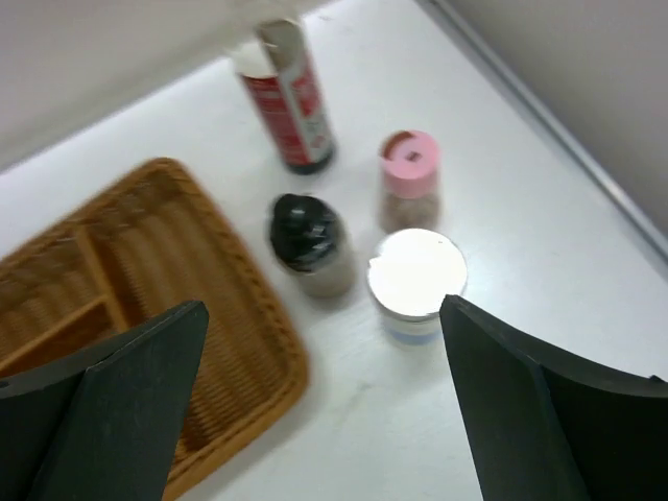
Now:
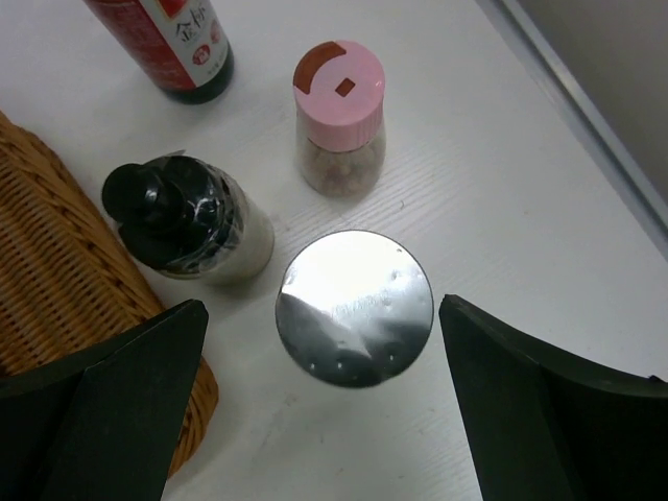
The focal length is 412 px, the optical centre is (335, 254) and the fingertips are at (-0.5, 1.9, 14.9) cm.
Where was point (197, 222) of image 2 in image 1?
[313, 236]
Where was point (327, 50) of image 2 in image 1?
[401, 135]
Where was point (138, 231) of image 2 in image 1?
[281, 236]
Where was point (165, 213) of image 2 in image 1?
[299, 225]
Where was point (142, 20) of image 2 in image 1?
[285, 120]
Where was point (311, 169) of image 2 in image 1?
[388, 217]
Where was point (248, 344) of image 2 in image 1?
[333, 344]
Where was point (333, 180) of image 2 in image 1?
[403, 225]
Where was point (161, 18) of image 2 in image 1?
[298, 117]
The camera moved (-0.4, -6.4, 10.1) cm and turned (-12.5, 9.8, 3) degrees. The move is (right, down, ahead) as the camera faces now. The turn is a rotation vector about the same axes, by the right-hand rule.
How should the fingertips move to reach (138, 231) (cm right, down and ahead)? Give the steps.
In image 1: (281, 236)
Lens distortion: small
Corrected for the turn = (281, 236) rotated by (12.5, -9.8, -3) degrees = (200, 146)
Disparity in y = 146 - 231 = -85 px
Pixels from centre = 146 - 254 = -108 px
Depth = (focal length × move down - pixels from centre × move ahead) / disparity = (412 × (-6.4) - (-108) × 10.1) / (-85) = (-2636.8 - (-1090.8)) / (-85) = -1546 / (-85) = 18.2 cm
Right of the camera = (x - centre x) × depth / focal length = (138 - 335) × 18.2 / 412 = -8.7 cm
Down from the camera = (y - centre y) × depth / focal length = (231 - 254) × 18.2 / 412 = -1.0 cm
Offset = (right, down, depth) - fingertips = (-8.7, -1.0, 18.2) - (-0.5, 1.9, 14.9) = (-8.2, -2.9, 3.3) cm
Between the fingers? no
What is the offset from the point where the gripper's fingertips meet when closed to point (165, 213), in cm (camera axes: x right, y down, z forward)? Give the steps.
In image 1: (299, 225)
Lens distortion: small
Corrected for the turn = (299, 225) rotated by (12.5, -9.8, -3) degrees = (219, 133)
Disparity in y = 133 - 213 = -80 px
Pixels from centre = 133 - 254 = -121 px
Depth = (focal length × move down - pixels from centre × move ahead) / disparity = (412 × (-6.4) - (-121) × 10.1) / (-80) = (-2636.8 - (-1222.1)) / (-80) = -1414.7 / (-80) = 17.7 cm
Right of the camera = (x - centre x) × depth / focal length = (165 - 335) × 17.7 / 412 = -7.3 cm
Down from the camera = (y - centre y) × depth / focal length = (213 - 254) × 17.7 / 412 = -1.8 cm
Offset = (right, down, depth) - fingertips = (-7.3, -1.8, 17.7) - (-0.5, 1.9, 14.9) = (-6.8, -3.7, 2.8) cm
Between the fingers? no
